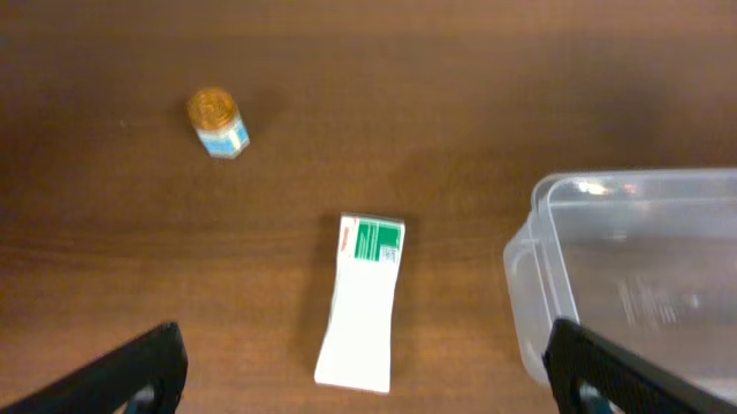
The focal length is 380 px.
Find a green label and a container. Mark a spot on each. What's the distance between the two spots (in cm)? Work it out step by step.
Green label: at (380, 235), depth: about 29.2 cm
Container: at (211, 105), depth: about 31.5 cm
Offset in the image plane: about 17.9 cm
Depth offset = 31.5 - 29.2 = 2.3 cm
Straight-line distance = sqrt(offset in the image plane^2 + depth offset^2) = sqrt(17.9^2 + 2.3^2) = 18.0 cm
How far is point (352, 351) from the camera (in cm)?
25.3
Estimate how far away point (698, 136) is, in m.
0.372
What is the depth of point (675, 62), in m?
0.415
